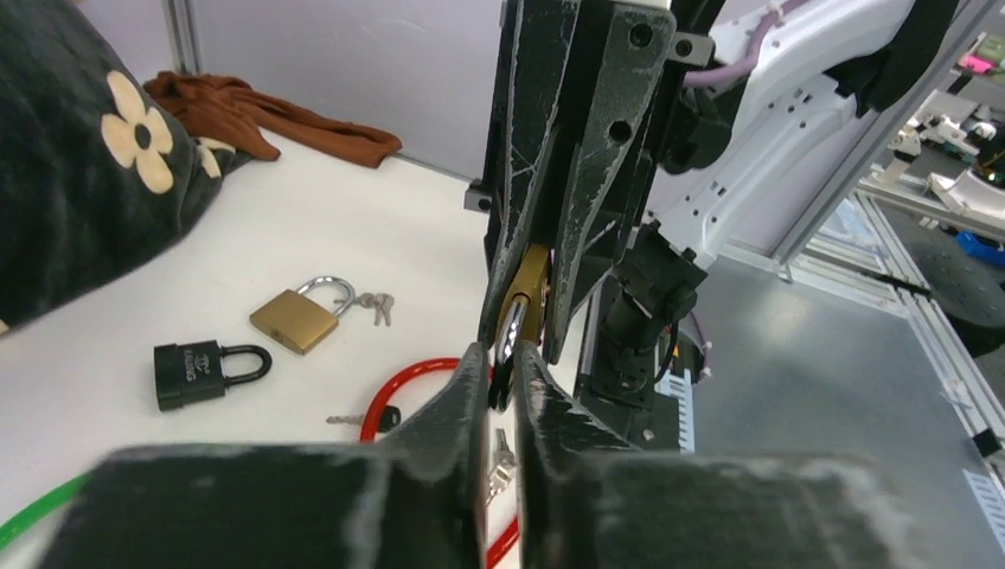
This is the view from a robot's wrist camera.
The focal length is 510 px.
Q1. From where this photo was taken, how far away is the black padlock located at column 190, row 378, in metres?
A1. 0.416 metres

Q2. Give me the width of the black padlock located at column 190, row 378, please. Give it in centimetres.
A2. 5.1 centimetres

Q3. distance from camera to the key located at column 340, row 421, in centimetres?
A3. 44.9 centimetres

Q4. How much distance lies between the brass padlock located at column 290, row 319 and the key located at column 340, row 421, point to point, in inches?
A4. 4.6 inches

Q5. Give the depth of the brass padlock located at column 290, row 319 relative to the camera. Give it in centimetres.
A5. 49.5 centimetres

